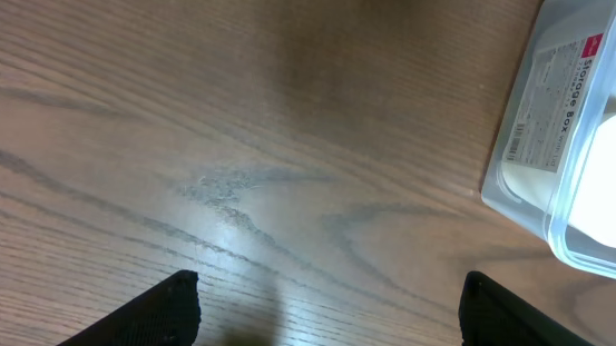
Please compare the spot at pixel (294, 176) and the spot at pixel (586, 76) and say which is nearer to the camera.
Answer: The spot at pixel (586, 76)
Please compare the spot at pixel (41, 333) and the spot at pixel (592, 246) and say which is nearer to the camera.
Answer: The spot at pixel (592, 246)
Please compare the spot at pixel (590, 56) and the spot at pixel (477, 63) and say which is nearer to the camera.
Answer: The spot at pixel (590, 56)
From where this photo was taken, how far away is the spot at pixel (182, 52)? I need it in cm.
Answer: Approximately 24.9 centimeters
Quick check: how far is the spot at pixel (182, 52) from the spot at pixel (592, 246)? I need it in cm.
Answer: Approximately 27.8 centimeters
